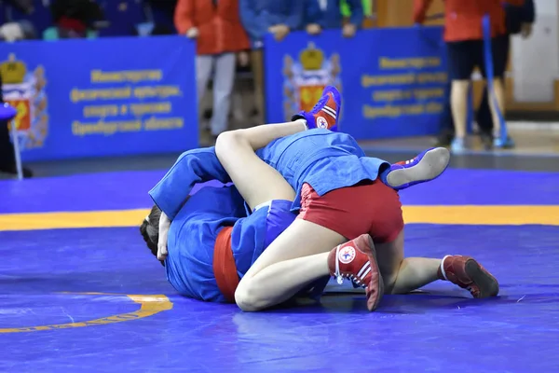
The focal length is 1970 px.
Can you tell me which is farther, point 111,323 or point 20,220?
point 20,220

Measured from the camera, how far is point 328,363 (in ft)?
16.3

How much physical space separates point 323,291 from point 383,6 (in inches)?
664

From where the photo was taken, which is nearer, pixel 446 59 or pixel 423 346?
pixel 423 346

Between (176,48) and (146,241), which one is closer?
(146,241)

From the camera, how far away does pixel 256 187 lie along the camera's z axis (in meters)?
6.57

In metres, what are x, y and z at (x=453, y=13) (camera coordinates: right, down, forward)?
(1.34, -1.33, 15.22)

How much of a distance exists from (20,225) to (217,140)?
3.31 meters

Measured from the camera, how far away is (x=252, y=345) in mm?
5343

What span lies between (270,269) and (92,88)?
375 inches

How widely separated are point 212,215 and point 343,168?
59 centimetres

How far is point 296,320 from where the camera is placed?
5926 millimetres

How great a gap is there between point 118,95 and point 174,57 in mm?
663

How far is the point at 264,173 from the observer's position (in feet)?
21.7

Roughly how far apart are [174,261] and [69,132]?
29.0 feet

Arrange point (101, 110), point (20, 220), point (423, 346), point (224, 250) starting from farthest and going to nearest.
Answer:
1. point (101, 110)
2. point (20, 220)
3. point (224, 250)
4. point (423, 346)

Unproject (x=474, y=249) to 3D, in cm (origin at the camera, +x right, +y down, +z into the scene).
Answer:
(81, 26, 814)

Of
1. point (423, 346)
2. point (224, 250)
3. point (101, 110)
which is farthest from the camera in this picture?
point (101, 110)

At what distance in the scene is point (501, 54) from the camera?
15.6 m

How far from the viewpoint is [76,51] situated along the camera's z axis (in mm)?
15330

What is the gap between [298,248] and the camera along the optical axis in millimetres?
6103

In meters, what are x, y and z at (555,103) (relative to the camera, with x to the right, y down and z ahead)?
(2.95, -0.89, 21.09)

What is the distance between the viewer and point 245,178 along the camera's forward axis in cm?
661
